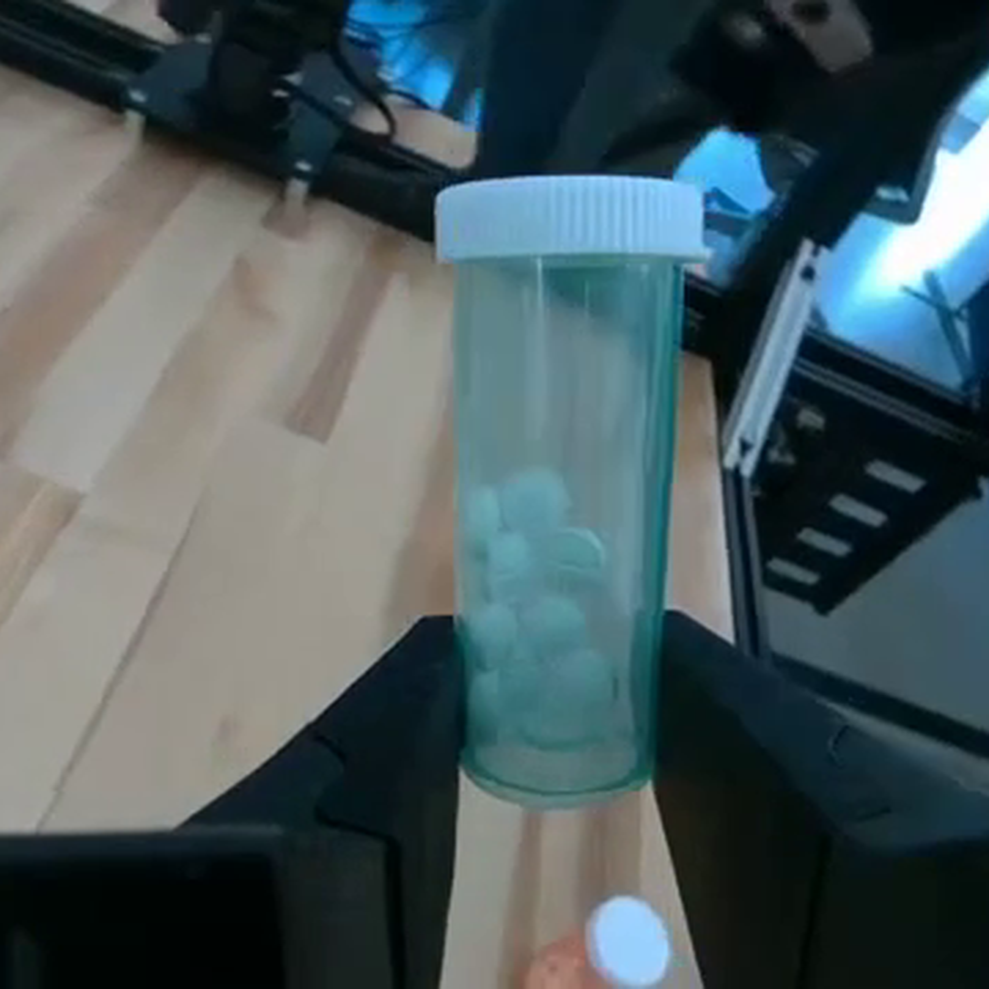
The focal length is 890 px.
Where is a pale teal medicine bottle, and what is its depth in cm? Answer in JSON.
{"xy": [572, 248], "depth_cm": 7.8}
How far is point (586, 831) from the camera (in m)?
0.364
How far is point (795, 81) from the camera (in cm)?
16.8
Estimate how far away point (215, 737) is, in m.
0.332
